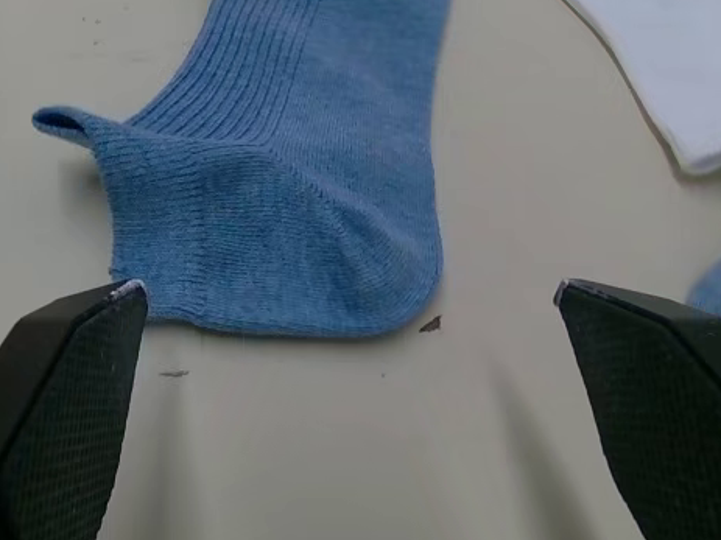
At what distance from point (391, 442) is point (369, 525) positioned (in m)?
0.017

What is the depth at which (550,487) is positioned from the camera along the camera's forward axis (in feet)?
0.439

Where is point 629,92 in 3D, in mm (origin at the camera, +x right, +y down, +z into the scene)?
(94, -62, 218)

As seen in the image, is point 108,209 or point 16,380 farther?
point 108,209

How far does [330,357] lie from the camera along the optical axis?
0.449 ft

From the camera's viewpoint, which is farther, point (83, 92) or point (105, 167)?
point (83, 92)

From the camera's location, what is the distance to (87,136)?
0.432 feet

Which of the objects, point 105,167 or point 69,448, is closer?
point 69,448

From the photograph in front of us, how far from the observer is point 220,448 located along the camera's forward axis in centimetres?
12.1

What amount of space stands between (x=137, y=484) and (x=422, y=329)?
0.070m

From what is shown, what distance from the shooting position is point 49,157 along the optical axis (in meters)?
0.146

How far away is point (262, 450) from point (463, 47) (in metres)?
0.154

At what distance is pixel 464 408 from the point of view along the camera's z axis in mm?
139

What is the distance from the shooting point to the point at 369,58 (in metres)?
0.190

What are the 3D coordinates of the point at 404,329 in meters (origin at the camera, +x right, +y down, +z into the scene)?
(0.010, 0.014, 0.145)

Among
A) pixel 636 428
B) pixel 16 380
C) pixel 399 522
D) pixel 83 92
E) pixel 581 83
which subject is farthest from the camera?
pixel 581 83

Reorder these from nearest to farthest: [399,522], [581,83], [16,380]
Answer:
[16,380], [399,522], [581,83]

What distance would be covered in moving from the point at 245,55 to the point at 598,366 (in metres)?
0.130

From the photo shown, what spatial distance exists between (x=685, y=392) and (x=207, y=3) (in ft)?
0.585

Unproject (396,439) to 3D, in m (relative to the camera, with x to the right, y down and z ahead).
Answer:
(0.007, 0.035, 0.131)

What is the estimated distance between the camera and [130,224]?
134mm

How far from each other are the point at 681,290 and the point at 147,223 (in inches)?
5.53

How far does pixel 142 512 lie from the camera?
112 millimetres
